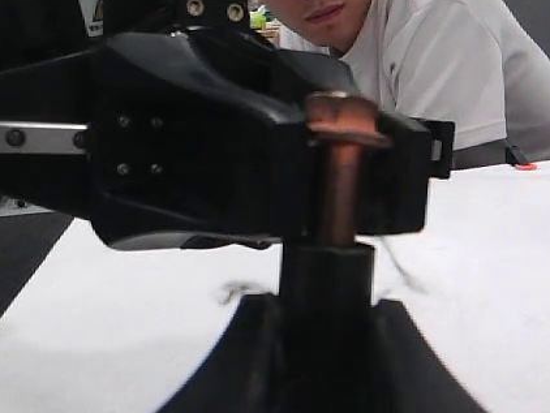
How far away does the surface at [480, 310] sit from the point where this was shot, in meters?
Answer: 0.403 meters.
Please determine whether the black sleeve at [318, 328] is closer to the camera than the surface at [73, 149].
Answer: Yep.
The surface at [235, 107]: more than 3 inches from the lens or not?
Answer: Yep.
